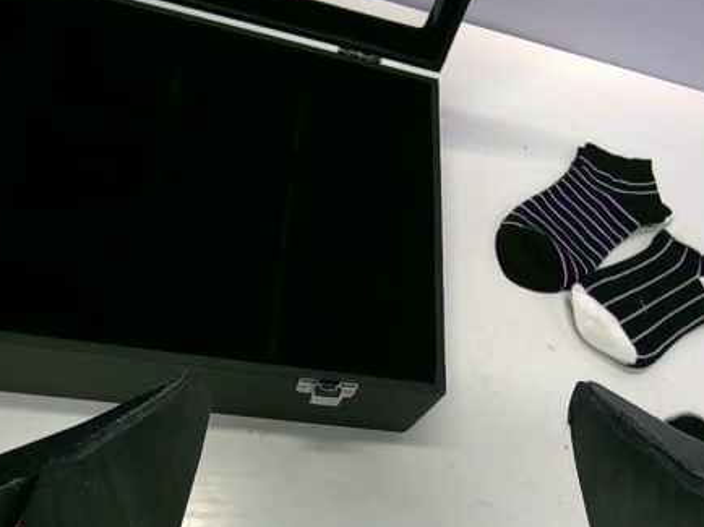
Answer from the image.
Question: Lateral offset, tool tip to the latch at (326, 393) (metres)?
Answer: left 0.041 m

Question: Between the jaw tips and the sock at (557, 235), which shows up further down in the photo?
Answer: the jaw tips

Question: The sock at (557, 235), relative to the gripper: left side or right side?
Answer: right

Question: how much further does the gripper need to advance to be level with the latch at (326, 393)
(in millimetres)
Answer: 103 mm

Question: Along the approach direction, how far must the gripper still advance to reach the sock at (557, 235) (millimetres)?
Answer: 301 mm

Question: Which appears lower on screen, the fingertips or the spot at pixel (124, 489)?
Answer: the spot at pixel (124, 489)

